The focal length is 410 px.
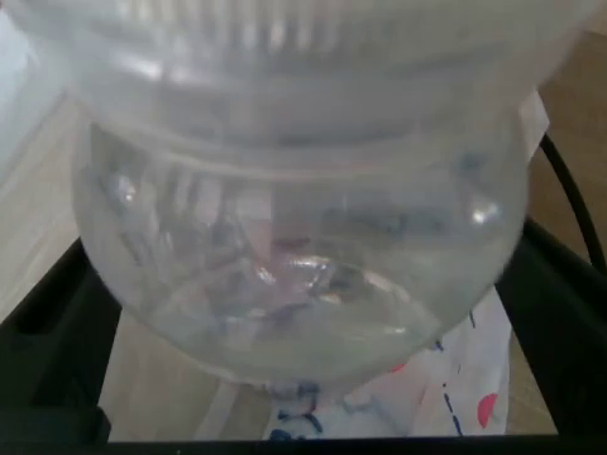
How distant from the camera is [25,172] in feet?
0.78

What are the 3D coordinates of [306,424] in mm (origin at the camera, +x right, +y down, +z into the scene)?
(1, 83, 175)

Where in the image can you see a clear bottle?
[296,253]

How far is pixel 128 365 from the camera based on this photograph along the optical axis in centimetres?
18.1

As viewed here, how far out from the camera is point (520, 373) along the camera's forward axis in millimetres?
194

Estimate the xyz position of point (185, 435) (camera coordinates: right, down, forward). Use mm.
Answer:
(-50, 88, 171)

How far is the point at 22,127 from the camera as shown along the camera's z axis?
9.94 inches

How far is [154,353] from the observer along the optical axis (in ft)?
0.60

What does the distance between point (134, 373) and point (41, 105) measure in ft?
0.65

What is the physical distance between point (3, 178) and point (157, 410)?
0.561ft

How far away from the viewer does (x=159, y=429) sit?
17.2 centimetres

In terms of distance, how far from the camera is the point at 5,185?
9.12 inches

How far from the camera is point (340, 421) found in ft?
0.56
